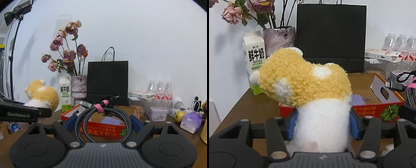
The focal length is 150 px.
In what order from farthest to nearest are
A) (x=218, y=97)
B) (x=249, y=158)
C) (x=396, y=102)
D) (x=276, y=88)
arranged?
(x=218, y=97), (x=396, y=102), (x=276, y=88), (x=249, y=158)

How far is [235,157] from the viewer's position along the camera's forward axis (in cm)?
5.6

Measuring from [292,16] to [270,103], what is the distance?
0.373 m

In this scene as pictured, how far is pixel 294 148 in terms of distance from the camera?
110mm

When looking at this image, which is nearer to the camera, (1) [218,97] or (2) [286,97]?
(2) [286,97]

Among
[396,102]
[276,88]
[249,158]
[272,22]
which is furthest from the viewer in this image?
[272,22]

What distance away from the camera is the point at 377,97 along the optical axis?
51.5 cm

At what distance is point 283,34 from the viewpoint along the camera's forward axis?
0.517 metres

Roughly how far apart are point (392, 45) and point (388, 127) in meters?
0.633

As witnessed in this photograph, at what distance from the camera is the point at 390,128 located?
0.305 ft

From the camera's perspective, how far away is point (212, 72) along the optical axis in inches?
28.57

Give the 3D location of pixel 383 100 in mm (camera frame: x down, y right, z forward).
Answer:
(59, 239, 477)

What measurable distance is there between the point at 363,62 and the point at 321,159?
534mm

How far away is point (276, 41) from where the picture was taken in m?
0.522

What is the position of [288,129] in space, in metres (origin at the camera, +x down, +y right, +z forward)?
(0.032, -0.017, 0.101)

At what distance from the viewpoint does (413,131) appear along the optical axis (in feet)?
0.255

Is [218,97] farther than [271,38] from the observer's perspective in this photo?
Yes

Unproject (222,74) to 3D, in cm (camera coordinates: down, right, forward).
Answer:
(-4.6, -48.9, 72.5)

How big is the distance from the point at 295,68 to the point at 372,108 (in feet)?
0.928

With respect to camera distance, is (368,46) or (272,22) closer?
(272,22)

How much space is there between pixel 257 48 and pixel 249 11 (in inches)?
6.24

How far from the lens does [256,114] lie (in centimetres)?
44.8

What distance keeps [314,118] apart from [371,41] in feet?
2.014
